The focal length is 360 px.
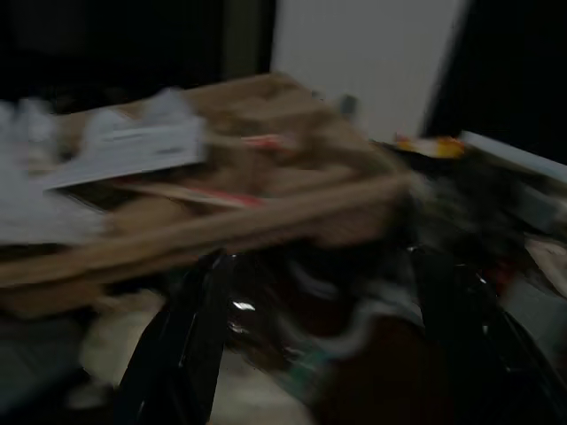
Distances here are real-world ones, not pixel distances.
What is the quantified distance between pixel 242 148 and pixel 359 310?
0.182 metres

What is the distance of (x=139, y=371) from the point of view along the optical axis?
0.069 meters

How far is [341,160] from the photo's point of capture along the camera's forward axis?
0.909 ft

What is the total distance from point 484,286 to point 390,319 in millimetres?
273

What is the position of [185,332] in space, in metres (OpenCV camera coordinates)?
(-0.020, 0.024, 0.073)

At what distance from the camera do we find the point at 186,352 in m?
0.070

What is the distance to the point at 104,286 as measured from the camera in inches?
8.76

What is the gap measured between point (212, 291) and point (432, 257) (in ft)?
0.197

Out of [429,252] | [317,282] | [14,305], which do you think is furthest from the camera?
[317,282]

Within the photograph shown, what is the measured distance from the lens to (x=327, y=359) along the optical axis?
29.7cm

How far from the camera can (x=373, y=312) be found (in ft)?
1.094

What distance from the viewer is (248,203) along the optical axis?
0.745ft

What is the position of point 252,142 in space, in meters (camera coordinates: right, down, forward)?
(-0.026, -0.054, 0.281)

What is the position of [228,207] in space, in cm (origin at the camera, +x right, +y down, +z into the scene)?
(-3.8, -0.3, 23.6)

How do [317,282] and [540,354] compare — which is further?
[317,282]

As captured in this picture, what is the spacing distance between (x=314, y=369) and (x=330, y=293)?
0.233ft

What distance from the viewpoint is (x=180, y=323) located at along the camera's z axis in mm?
75

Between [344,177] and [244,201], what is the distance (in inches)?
3.22

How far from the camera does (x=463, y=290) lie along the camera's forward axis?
0.273ft

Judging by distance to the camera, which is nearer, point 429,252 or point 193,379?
point 193,379

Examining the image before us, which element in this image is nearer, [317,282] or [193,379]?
[193,379]

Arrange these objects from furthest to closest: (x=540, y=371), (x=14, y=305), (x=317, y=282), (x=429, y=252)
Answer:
(x=317, y=282)
(x=14, y=305)
(x=429, y=252)
(x=540, y=371)

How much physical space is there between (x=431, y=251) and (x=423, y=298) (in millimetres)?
14
